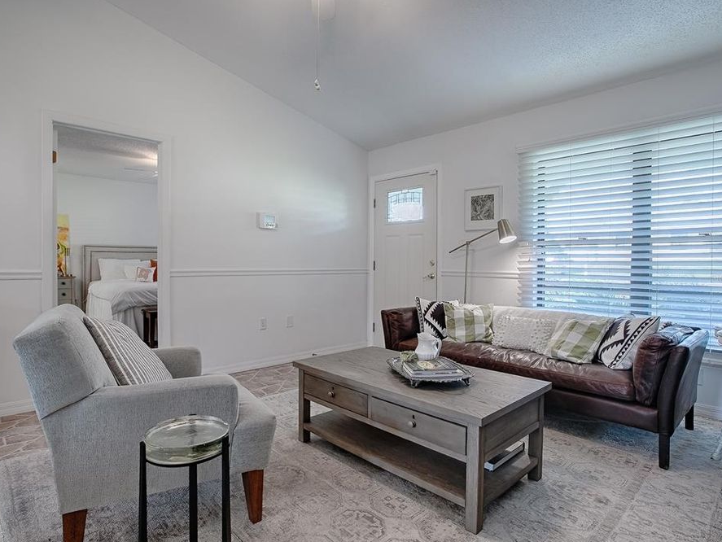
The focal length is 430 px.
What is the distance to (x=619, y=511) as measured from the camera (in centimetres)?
181

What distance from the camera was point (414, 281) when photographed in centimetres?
484

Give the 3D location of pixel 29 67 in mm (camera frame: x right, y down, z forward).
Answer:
(-2348, -1439, 3079)

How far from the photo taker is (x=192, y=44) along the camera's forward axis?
3738 millimetres

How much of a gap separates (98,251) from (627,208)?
714cm

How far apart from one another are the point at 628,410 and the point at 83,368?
2.61 metres

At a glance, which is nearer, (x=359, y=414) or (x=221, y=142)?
(x=359, y=414)

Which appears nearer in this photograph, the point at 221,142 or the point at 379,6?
the point at 379,6

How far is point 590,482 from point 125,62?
170 inches

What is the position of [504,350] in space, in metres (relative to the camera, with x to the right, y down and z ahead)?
(1.07, 0.59, 3.15)

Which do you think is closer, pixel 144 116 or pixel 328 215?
pixel 144 116

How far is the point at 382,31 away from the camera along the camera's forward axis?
122 inches

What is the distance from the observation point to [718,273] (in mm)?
2883

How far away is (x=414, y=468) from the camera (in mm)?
1929

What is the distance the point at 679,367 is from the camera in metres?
2.17

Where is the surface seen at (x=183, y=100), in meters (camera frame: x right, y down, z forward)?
(-1.56, -1.50, 3.81)

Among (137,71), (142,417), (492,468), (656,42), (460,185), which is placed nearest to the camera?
(142,417)

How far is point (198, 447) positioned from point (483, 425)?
3.43 ft

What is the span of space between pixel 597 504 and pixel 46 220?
12.7ft

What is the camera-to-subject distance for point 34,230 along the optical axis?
3131 millimetres

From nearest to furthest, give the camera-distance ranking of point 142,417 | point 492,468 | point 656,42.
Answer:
1. point 142,417
2. point 492,468
3. point 656,42

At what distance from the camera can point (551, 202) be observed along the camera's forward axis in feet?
12.2

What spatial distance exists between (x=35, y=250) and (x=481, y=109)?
3.81 meters
